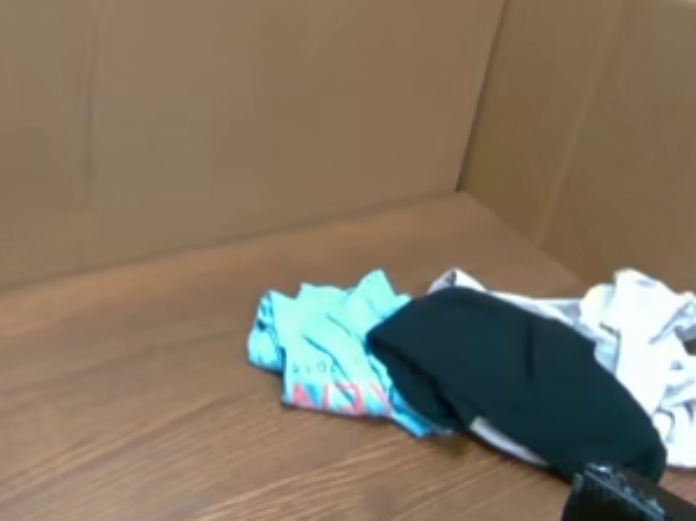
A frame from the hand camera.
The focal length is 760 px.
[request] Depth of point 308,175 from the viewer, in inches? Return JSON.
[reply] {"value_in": 44}
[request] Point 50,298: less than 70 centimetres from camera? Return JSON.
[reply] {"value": false}
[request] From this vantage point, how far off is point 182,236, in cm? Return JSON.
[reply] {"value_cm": 102}
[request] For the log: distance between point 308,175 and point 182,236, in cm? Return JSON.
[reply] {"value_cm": 21}
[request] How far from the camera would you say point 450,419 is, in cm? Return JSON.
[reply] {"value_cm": 84}
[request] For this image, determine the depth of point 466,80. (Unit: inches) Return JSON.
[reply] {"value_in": 48}
